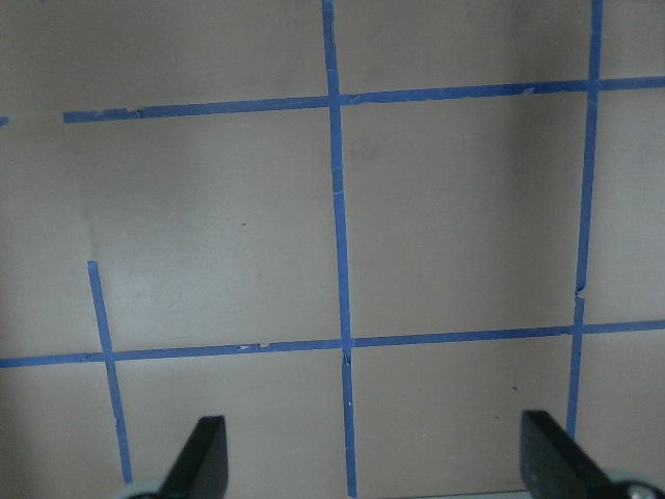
Along the camera's viewing axis, the surface at x=77, y=85 is 43.8 centimetres out.
Looking through the camera, the surface at x=638, y=314 is about 49.3 centimetres away.
The surface at x=636, y=414 is at a depth of 52.0 centimetres.
Along the camera's viewing axis, the surface at x=377, y=481 is 53.8 centimetres out.
From the lens, the surface at x=124, y=390 is about 51.0 centimetres away.
